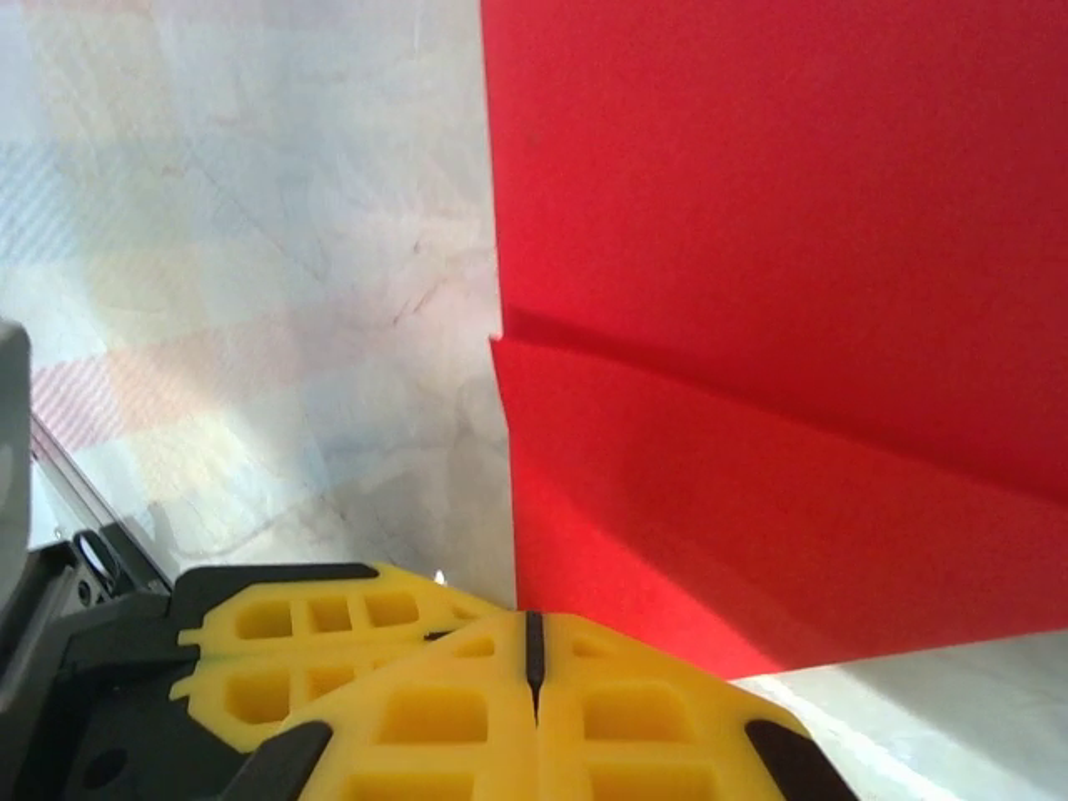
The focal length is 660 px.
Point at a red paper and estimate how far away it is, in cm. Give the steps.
Position in the image: (751, 541)
Endpoints: (512, 467), (1020, 632)
Apparent size = √((1020 − 512)² + (632 − 467)²) = 534 px
Actual size ≈ 7.7 cm
Distance from the camera = focal length × actual size / apparent size = 660 × 7.7 / 534 = 9.5 cm
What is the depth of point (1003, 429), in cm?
6.8
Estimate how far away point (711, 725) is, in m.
0.061
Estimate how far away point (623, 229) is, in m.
0.092
